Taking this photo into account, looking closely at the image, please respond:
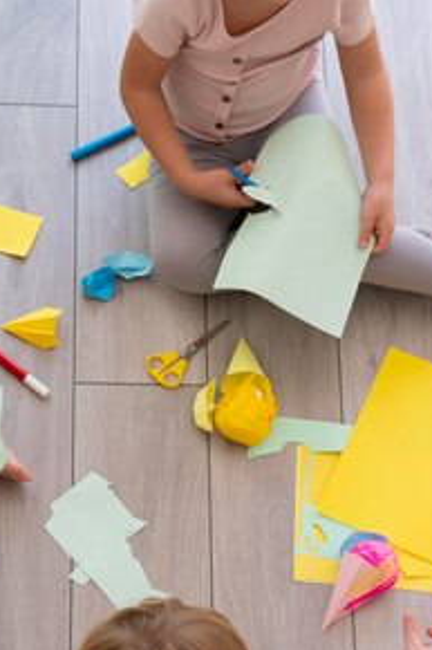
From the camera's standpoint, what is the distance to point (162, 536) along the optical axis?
4.87ft

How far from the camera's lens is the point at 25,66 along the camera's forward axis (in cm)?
174

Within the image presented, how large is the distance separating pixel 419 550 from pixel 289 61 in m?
0.56

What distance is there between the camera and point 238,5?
1463 mm

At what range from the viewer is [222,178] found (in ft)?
5.13

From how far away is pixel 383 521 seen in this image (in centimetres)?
151

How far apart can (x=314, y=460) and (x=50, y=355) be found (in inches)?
12.9

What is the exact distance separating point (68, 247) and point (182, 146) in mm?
185

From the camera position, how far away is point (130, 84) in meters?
1.53

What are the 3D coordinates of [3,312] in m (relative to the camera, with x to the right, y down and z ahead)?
(-0.25, -0.01, 1.59)

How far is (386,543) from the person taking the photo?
1487 millimetres

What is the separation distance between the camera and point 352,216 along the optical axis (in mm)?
1579

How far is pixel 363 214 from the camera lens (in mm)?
1578

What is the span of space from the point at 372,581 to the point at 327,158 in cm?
48

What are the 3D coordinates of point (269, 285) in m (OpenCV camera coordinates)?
(0.06, -0.04, 1.53)

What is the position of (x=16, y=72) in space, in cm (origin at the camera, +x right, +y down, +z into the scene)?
(-25, -32, 174)

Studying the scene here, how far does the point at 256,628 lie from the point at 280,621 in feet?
0.09

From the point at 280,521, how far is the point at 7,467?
31 centimetres

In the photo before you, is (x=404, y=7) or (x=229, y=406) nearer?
(x=229, y=406)

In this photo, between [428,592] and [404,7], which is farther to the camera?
[404,7]
